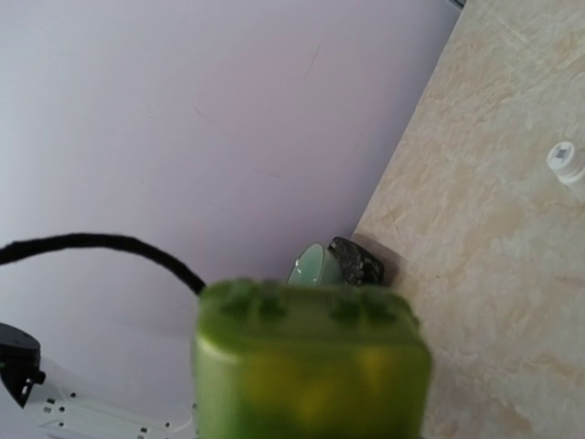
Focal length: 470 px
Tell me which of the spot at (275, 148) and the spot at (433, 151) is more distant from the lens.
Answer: spot at (275, 148)
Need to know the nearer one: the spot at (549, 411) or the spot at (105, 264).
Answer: spot at (549, 411)
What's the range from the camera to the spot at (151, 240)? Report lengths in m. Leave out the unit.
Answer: 0.711
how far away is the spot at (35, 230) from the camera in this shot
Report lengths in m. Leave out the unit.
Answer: 0.664
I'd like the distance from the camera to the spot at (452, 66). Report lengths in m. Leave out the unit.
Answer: 0.674
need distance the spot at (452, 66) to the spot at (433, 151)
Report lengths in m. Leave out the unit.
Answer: 0.162
